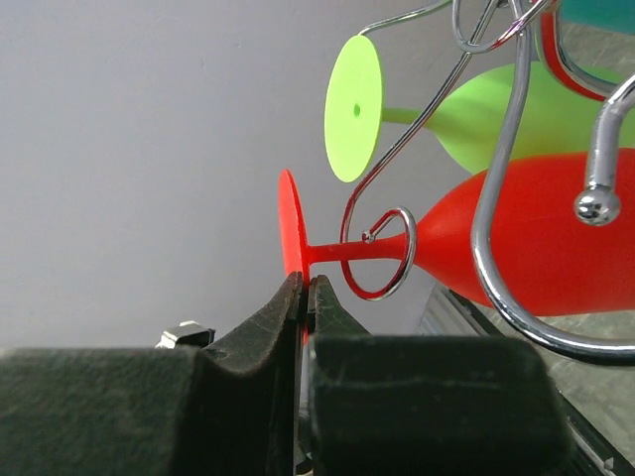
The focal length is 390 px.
Q: What's the distance to the surface at (418, 258) from the camera position?
A: around 179 mm
Q: How much further from the camera does the surface at (151, 43) appear to be than the surface at (340, 93)?
A: around 261 mm
Q: Depth check: which is nearer the camera, the surface at (177, 280) or the surface at (396, 456)?
A: the surface at (396, 456)
Q: Find how much deeper the surface at (476, 101) is than the surface at (619, 268) in this image.
A: around 63 mm
